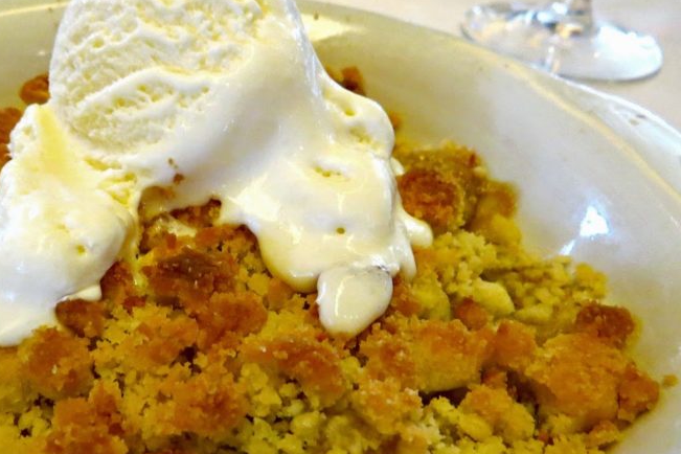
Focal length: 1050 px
Based on the photo, the length of the wine glass base located at (x=564, y=41) is estimated at 6.5 cm.
Of the scoop of vanilla ice cream and the wine glass base located at (x=564, y=41), the shallower in depth is the scoop of vanilla ice cream.
